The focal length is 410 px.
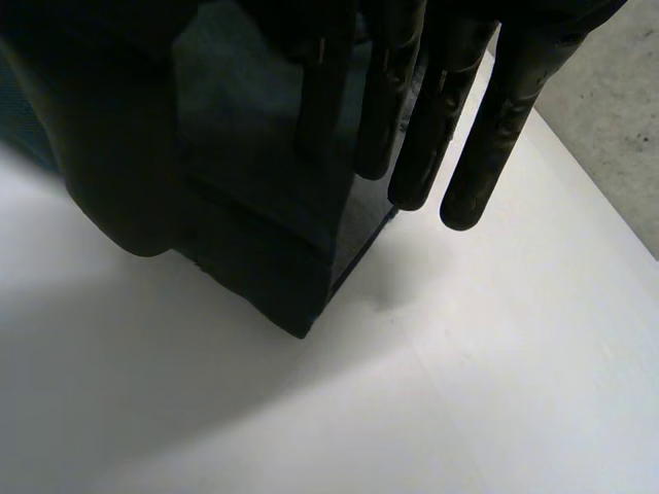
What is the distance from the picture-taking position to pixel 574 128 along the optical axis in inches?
23.25

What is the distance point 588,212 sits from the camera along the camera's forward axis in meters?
0.495

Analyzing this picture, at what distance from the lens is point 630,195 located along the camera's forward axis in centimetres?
55.0

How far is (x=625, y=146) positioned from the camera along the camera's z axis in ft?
1.800

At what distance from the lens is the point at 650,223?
537 mm

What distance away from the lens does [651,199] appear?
0.535 metres

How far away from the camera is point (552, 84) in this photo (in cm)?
60.5

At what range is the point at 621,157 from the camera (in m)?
0.554

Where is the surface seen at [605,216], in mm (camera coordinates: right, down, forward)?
(361, -35, 518)

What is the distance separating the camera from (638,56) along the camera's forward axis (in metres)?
0.529
